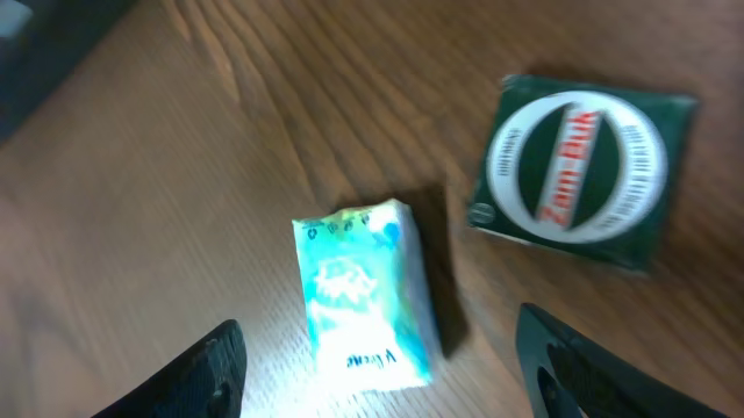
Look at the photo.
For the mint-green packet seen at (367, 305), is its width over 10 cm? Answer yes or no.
no

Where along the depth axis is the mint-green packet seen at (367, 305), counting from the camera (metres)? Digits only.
0.148

